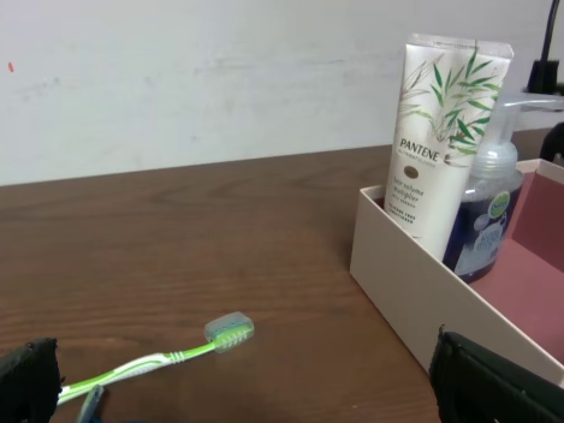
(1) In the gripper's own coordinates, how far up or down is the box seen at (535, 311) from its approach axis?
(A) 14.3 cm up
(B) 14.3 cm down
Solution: (B) 14.3 cm down
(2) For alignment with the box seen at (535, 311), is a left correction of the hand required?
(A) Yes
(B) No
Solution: (B) No
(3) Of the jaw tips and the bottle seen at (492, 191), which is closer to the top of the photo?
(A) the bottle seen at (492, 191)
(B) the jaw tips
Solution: (A) the bottle seen at (492, 191)
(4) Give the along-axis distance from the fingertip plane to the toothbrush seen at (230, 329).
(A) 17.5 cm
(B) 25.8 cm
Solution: (A) 17.5 cm
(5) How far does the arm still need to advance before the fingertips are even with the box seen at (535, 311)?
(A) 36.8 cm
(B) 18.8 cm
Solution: (B) 18.8 cm
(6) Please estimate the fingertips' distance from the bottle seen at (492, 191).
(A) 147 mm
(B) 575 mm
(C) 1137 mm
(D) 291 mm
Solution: (D) 291 mm
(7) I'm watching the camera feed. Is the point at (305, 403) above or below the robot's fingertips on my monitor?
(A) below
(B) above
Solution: (A) below
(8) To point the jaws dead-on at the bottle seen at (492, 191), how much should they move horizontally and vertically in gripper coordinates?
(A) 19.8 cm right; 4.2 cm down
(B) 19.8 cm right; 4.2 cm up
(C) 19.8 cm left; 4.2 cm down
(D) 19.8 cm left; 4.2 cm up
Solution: (A) 19.8 cm right; 4.2 cm down
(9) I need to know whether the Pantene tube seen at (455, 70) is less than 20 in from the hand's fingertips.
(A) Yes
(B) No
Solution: (A) Yes
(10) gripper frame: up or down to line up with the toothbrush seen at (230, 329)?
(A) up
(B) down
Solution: (B) down
